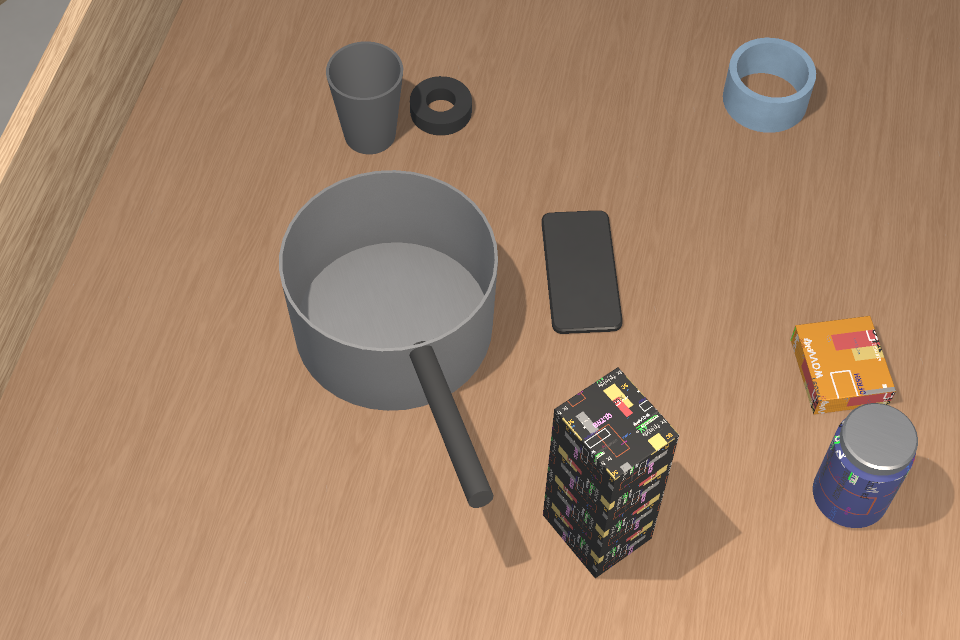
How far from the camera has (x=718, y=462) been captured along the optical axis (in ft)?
4.511

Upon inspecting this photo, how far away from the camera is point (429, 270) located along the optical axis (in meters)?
1.480

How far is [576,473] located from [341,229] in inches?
15.34

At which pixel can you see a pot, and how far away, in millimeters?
(395, 294), 1465 millimeters

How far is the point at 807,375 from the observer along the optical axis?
1.405m

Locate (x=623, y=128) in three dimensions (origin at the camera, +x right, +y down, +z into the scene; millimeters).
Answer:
(153, -205, 1584)

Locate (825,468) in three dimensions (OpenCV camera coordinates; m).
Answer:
(0.304, 0.131, 1.306)

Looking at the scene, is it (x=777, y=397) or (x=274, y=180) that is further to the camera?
(x=274, y=180)

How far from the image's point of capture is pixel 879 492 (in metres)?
1.272

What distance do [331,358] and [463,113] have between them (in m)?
0.360

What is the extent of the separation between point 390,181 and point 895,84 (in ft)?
1.936

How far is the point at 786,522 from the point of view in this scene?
1.344m

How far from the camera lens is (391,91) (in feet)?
4.845

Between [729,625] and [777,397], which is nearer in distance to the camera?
[729,625]

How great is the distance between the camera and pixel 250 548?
1325mm

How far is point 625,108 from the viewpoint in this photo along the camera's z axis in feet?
5.245

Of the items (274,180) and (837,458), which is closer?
(837,458)

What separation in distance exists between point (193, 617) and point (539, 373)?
39.3cm
